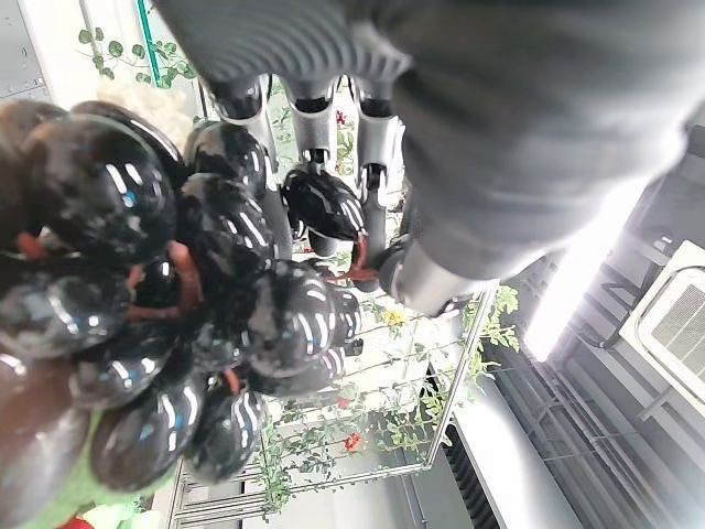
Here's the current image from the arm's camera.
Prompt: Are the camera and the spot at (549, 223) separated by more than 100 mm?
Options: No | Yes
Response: No

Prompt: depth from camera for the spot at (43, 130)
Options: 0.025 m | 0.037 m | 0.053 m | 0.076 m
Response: 0.076 m

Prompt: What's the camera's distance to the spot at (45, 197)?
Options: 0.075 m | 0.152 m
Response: 0.075 m

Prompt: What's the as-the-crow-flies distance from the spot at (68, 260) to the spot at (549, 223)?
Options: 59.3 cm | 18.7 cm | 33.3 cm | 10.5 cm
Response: 10.5 cm

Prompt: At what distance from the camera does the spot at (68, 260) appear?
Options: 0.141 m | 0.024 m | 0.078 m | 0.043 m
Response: 0.078 m

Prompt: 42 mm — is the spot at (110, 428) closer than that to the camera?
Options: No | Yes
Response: No

